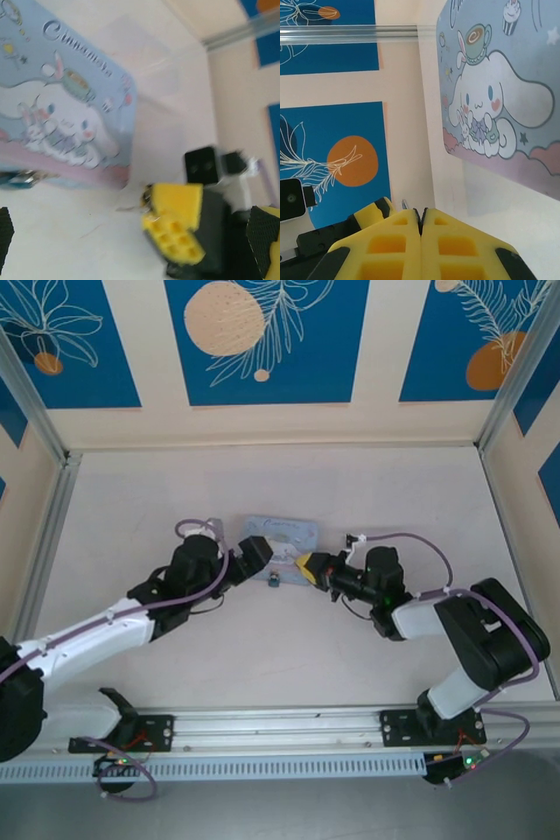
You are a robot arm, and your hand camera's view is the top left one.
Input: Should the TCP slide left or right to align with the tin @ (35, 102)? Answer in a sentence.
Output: To center on the tin @ (35, 102), the arm must translate left.
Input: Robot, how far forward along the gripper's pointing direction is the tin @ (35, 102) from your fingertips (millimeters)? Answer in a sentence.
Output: The tin @ (35, 102) lies ahead of the gripper tips, along the gripper axis, by 102 mm.
